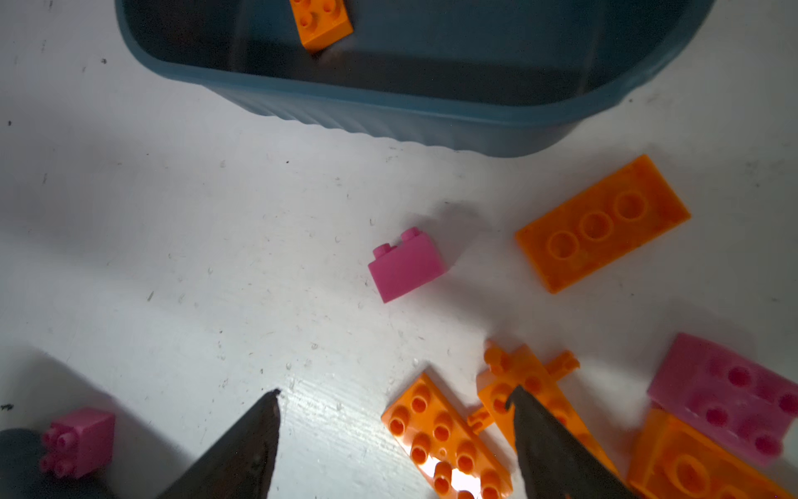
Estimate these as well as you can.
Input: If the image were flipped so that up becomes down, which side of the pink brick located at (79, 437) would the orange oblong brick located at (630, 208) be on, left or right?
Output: right
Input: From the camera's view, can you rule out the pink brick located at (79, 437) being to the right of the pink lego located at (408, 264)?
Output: yes
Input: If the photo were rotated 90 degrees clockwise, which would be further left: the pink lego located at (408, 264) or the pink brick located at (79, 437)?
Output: the pink brick
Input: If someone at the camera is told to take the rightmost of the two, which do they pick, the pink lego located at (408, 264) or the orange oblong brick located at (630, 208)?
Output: the orange oblong brick
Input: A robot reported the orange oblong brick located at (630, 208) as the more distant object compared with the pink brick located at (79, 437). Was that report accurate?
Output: no
